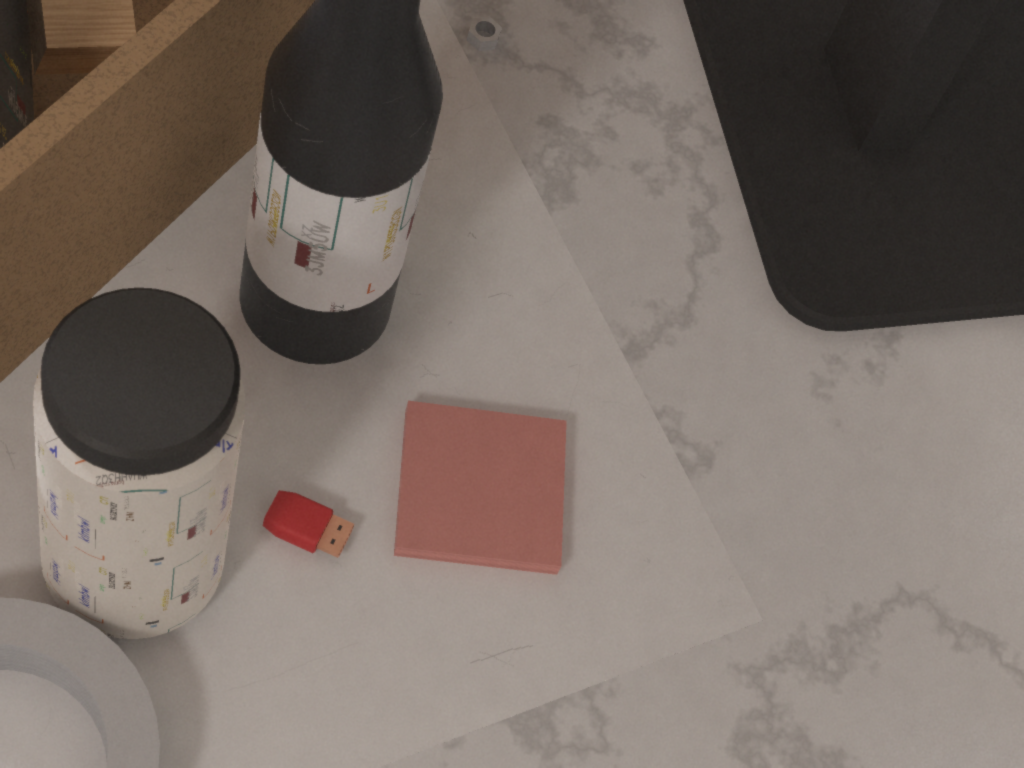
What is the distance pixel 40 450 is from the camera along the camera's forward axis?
632 millimetres

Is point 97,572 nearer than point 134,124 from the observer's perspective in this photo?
Yes

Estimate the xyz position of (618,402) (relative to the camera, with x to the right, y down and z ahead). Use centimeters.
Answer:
(4.2, 0.7, 80.8)

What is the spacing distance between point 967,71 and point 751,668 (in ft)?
1.016

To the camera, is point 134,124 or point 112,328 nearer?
point 112,328

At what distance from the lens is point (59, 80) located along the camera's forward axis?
0.831 metres

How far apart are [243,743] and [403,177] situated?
204 millimetres

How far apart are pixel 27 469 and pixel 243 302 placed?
10.5 centimetres

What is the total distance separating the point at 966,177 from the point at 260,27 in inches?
12.46

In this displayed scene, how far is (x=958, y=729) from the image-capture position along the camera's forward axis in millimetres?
765

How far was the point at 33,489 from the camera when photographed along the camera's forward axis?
745 mm

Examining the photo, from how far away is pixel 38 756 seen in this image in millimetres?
698

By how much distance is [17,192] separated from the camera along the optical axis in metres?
0.675

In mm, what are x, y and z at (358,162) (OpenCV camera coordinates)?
(-51, -73, 676)

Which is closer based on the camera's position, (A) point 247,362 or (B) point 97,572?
(B) point 97,572

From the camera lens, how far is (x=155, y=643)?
0.725 meters

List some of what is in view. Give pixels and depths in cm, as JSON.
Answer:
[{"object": "jar", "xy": [136, 459], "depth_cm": 60.4}, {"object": "tile", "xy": [481, 488], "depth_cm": 76.9}]

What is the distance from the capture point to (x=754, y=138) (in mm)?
872
